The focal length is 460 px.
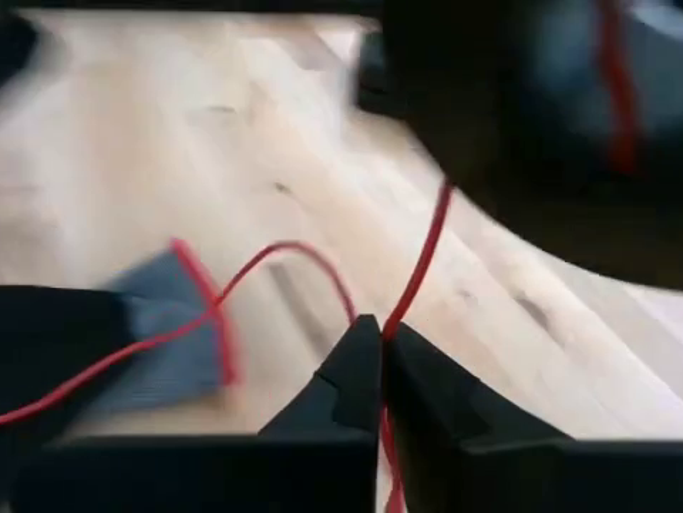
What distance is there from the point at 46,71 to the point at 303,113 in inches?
7.37

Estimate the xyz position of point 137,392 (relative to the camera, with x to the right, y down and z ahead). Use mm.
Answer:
(-80, 53, 178)

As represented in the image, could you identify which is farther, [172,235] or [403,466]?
[172,235]

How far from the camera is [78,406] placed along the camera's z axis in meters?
0.167

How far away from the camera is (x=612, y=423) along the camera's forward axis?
22.9cm

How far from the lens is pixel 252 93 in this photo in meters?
0.369

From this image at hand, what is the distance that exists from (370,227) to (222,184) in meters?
0.096

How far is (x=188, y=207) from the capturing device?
0.267 metres

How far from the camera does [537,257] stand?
307 mm

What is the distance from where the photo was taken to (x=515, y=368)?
239 mm

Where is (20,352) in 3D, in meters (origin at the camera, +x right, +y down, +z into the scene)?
(-0.123, 0.037, 0.173)

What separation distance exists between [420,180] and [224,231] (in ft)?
0.499

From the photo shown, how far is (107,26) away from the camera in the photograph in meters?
0.392

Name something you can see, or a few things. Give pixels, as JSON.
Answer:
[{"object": "thin red cord", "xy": [420, 271]}]

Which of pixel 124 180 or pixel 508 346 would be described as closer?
pixel 508 346

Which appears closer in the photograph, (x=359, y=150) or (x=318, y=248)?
(x=318, y=248)

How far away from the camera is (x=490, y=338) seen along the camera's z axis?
250 mm
